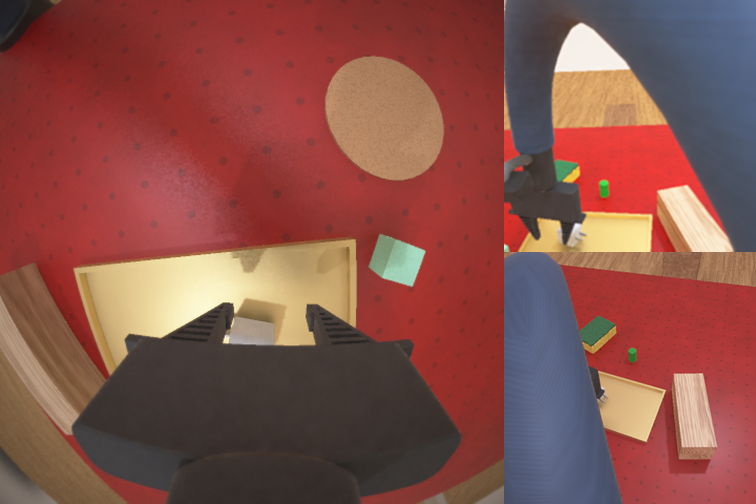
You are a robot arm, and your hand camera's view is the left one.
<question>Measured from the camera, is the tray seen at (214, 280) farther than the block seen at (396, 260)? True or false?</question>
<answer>true</answer>
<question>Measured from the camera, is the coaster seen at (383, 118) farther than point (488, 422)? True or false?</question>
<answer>false</answer>
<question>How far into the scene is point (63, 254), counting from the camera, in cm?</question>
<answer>about 19.3 cm</answer>
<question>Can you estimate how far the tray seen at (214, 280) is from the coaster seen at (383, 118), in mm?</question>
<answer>about 167 mm</answer>
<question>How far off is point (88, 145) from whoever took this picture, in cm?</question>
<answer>about 17.1 cm</answer>
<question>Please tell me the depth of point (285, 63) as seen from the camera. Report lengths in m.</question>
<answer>about 0.149 m</answer>
